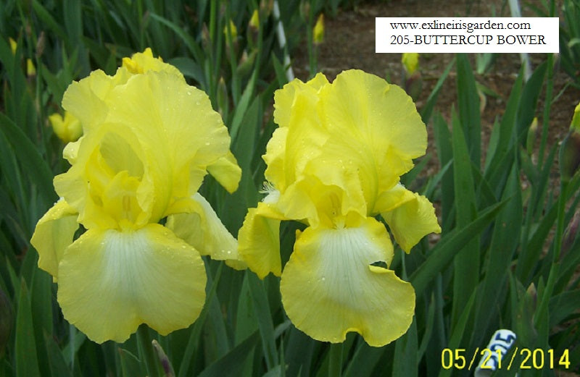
1. Not the length, the width: how wide is the yellow iris flower at pixel (135, 202)? I need it in mm. No need to be exact.
103 mm
2. How long is the yellow iris flower at pixel (135, 202)? I need it in mm. No need to be exact.
162 mm
3. Width across the unopened iris bud at pixel (412, 74), please. I need it in mm. No need to be exact.
17 mm
4. Length of the straight line joining the unopened iris bud at pixel (412, 74) and the yellow iris flower at pixel (135, 202)? I need it in mm. No need to be exact.
499 mm
5. Camera distance of the yellow iris flower at pixel (135, 202)? I need it in mm. No need to be exact.
613 mm
